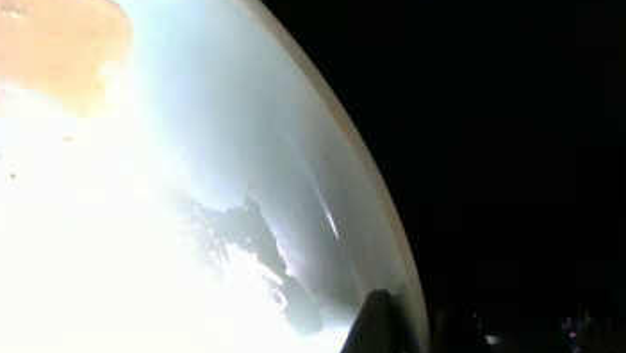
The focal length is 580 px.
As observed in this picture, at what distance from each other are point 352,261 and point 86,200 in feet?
0.149

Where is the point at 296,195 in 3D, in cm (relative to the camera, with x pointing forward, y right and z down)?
(9.5, -0.2, 0.3)

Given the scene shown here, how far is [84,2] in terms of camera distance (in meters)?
0.094

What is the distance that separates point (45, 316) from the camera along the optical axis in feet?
0.368

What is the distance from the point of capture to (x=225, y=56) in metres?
0.091

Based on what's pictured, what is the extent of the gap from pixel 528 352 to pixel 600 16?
0.057m

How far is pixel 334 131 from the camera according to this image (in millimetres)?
89

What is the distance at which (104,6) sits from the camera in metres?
0.094

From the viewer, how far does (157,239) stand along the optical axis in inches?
4.02

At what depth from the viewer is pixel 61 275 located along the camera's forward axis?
0.356ft

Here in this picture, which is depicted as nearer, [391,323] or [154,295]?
[391,323]

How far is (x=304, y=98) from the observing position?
0.293ft

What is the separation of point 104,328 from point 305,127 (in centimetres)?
5.2

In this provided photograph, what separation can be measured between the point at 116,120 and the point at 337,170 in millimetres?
37

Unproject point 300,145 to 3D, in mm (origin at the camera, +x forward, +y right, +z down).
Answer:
(92, -2, -5)

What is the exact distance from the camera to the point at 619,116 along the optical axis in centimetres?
8.4

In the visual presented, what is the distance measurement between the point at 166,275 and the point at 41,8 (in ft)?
0.156

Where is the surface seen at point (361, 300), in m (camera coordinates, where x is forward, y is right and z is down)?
(0.096, 0.008, 0.020)

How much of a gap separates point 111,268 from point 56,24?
41 millimetres
